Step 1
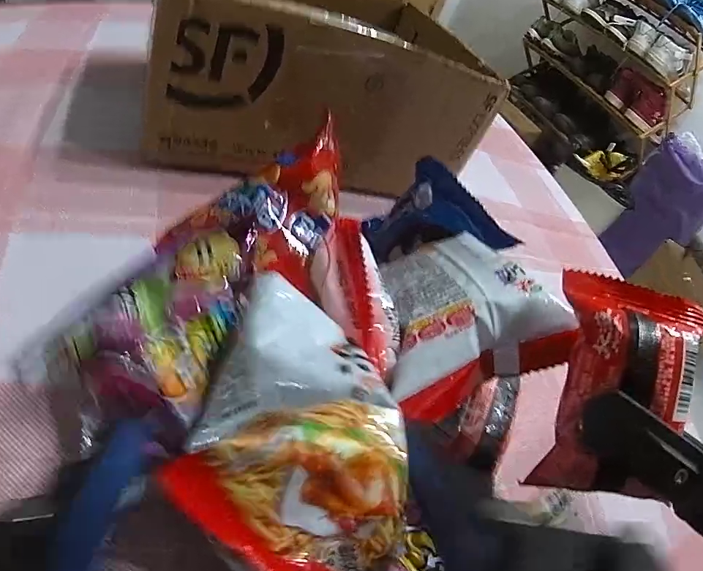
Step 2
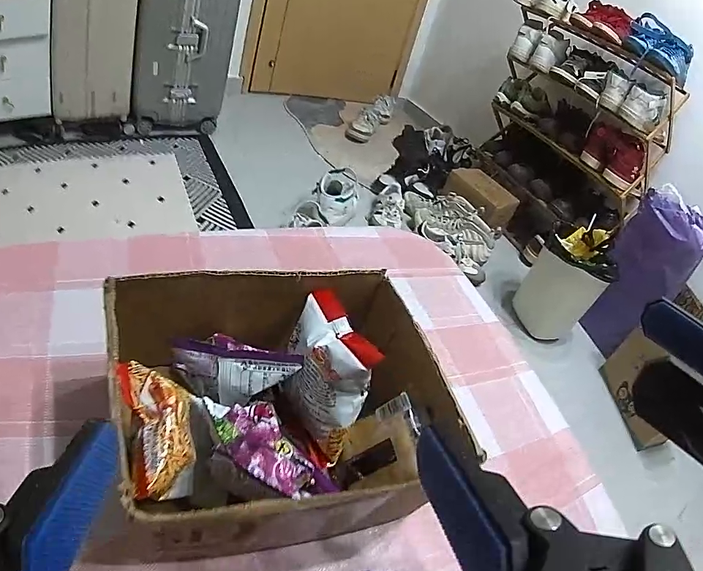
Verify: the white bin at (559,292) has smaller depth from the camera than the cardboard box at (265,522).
No
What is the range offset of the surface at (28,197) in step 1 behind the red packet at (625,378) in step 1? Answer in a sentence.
The surface at (28,197) in step 1 is farther by 0.095 meters.
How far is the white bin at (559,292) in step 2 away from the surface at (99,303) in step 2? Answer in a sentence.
I'd say 1.486 meters.
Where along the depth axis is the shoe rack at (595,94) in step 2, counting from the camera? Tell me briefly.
Looks like 1.530 meters.
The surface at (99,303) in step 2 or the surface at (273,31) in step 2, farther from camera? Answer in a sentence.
The surface at (273,31) in step 2 lies farther out.
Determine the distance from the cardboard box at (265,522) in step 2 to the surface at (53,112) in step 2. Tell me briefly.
About 1.943 meters apart.
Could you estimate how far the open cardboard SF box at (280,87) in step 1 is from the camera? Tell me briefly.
Around 0.281 meters.
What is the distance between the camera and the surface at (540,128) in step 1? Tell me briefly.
Around 1.924 meters.
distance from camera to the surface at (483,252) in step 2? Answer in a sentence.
It's roughly 1.769 meters from the lens.
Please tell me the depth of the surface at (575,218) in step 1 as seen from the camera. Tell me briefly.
Approximately 0.543 meters.
